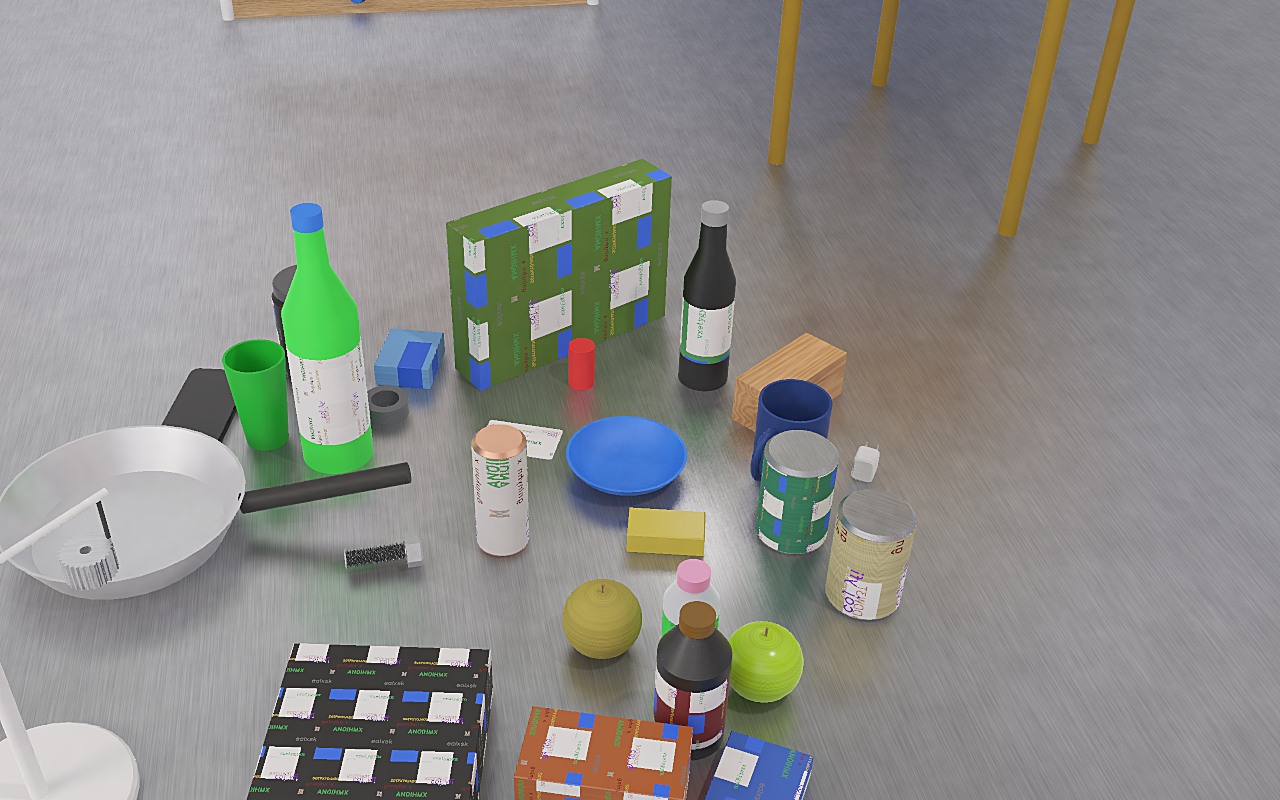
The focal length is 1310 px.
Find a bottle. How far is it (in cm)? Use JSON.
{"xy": [325, 355], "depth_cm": 133.1}
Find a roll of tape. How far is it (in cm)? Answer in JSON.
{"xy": [388, 412], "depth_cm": 148.3}
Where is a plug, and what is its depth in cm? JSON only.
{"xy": [865, 463], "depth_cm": 142.4}
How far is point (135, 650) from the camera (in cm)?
121.2
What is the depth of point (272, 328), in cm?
164.4
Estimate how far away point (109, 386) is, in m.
1.536
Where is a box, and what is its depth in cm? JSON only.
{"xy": [409, 358], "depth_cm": 155.0}
